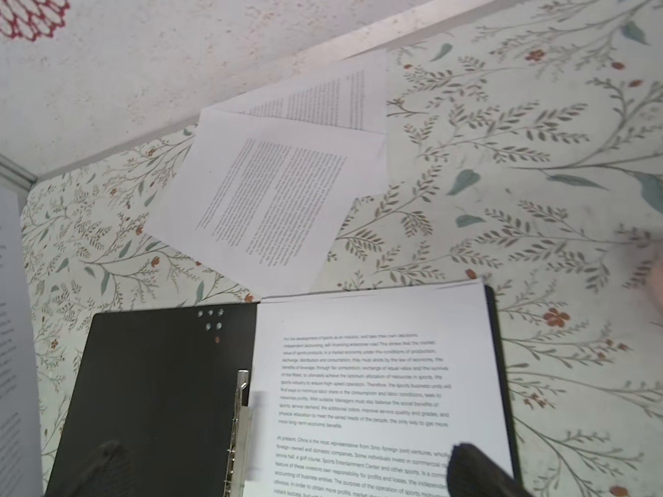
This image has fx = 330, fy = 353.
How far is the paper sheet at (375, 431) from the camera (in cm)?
26.5
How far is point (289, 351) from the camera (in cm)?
32.4
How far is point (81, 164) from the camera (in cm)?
69.0
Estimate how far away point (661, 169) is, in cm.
25.1
